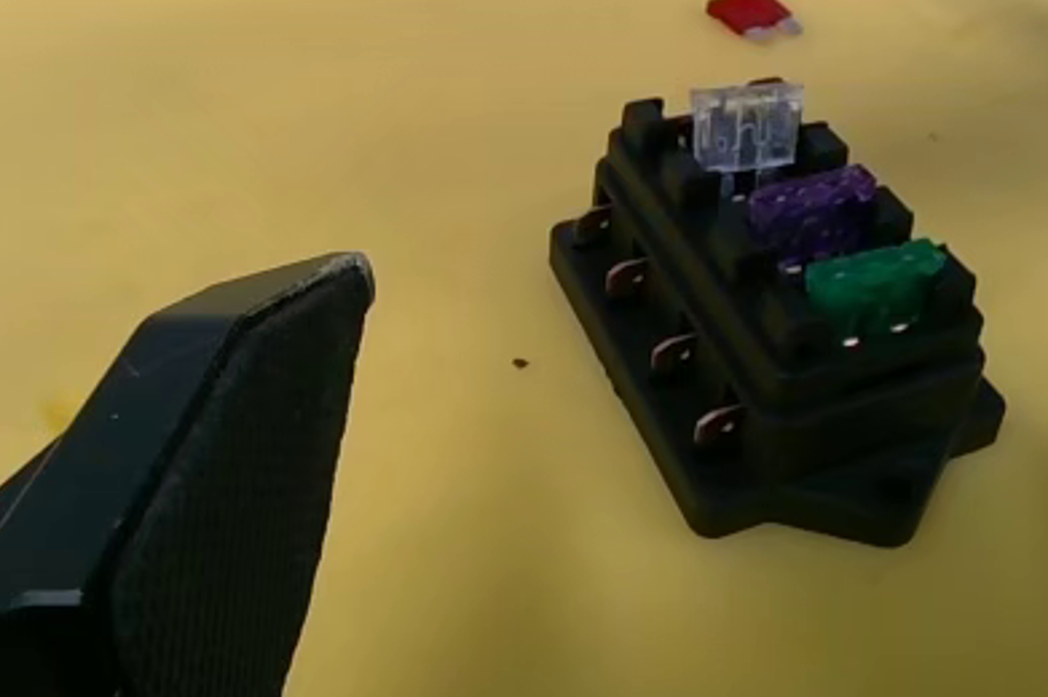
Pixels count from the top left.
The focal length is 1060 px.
What length does the green fuse at (880, 277) have? Reply in plain English.
Around 1.8 centimeters, longest side.
the pale grey fuse at (746, 130) broader than 3 centimeters
Return a boolean.
false
Determine whether the red fuse at (746, 14) or the purple fuse at (813, 207) is closer to the camera. Reply in plain English.
It looks like the purple fuse is nearer.
Width of the green fuse at (880, 277) please. Reply in plain English.
1.1 centimeters wide.
I'm trying to figure out if the pale grey fuse at (746, 130) or the black fuse box is closer to the camera. Which? Reply in plain English.
I'd say the black fuse box.
